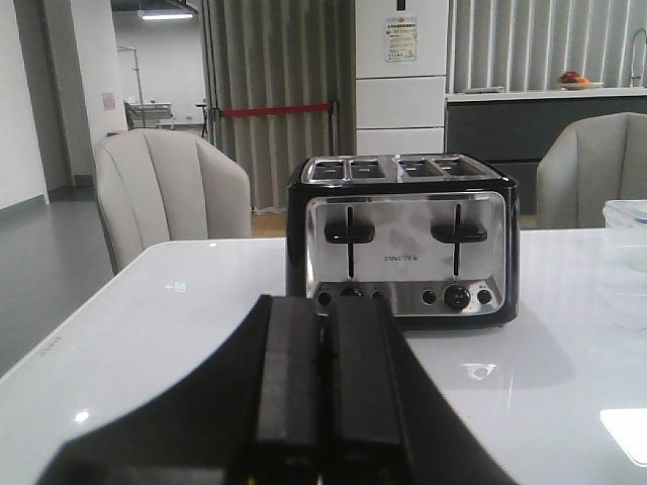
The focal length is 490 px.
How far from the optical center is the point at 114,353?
551 mm

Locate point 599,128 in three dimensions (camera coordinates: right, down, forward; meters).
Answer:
(0.900, -0.298, 1.632)

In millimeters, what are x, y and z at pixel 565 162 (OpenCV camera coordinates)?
(783, -188, 1621)

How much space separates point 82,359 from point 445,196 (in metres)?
0.427

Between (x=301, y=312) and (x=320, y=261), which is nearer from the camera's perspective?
(x=301, y=312)

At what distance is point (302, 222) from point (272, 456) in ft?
1.531

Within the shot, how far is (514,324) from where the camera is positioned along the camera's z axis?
0.582 meters

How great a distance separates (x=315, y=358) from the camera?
0.090 meters

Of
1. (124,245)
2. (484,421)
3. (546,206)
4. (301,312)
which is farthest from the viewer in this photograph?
(546,206)

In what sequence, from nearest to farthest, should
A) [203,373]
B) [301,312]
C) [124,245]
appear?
1. [203,373]
2. [301,312]
3. [124,245]

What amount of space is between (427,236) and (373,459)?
47.8 centimetres

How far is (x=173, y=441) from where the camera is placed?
64mm

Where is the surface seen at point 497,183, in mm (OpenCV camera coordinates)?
(182, -38, 521)

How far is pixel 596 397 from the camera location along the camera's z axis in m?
0.444

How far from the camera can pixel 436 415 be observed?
75 mm

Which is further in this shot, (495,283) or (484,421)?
(495,283)

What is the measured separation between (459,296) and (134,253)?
112.7 cm

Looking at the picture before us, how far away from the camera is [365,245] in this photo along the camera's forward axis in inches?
21.25

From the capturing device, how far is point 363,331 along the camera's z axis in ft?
0.320

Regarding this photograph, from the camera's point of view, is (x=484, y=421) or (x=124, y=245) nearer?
(x=484, y=421)

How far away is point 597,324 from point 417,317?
21.4cm

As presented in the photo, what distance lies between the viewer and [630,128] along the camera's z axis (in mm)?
1612

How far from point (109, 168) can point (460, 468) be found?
58.34 inches
